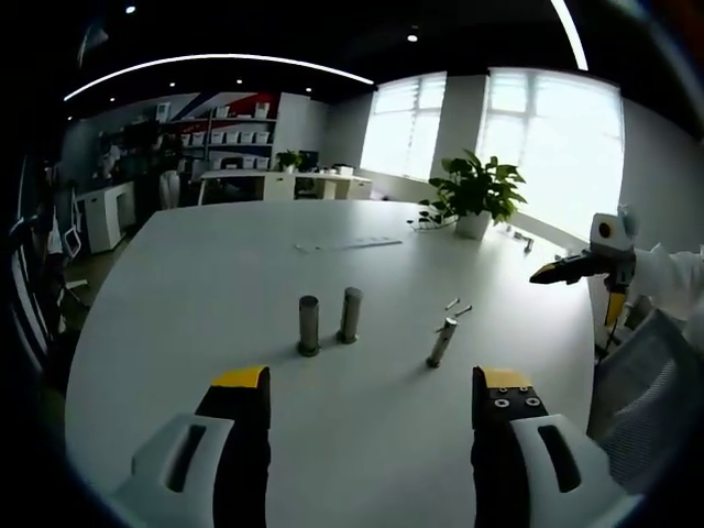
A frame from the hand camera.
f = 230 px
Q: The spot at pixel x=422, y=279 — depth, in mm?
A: 450 mm
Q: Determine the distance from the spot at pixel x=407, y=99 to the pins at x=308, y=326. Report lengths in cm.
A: 409.6 cm
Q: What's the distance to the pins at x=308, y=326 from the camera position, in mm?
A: 220 mm
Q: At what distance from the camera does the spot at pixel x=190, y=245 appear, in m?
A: 0.415 m
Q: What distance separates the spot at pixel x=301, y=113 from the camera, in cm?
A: 444.4 cm
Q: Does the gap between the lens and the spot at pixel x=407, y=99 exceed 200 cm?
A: yes
